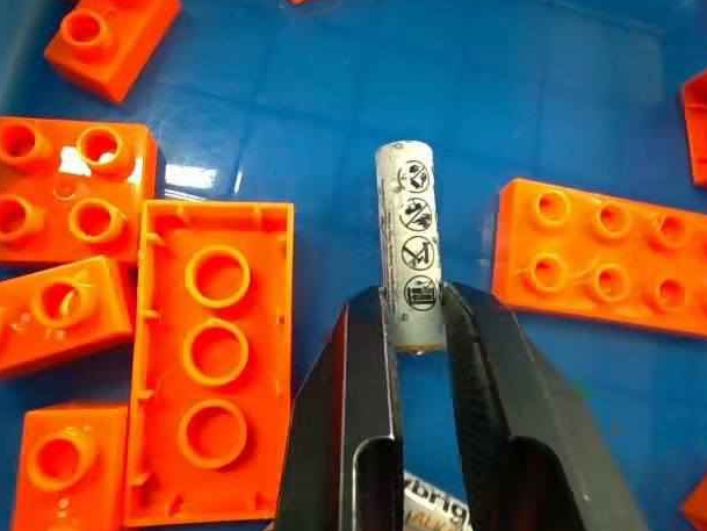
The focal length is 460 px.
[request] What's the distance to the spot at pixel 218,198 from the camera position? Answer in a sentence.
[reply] The spot at pixel 218,198 appears at a camera distance of 0.117 m.
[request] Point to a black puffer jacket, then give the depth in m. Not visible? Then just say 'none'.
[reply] none
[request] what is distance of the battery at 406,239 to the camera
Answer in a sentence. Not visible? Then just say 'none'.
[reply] The range from the camera to the battery at 406,239 is 0.104 m.
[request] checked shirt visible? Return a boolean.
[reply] false
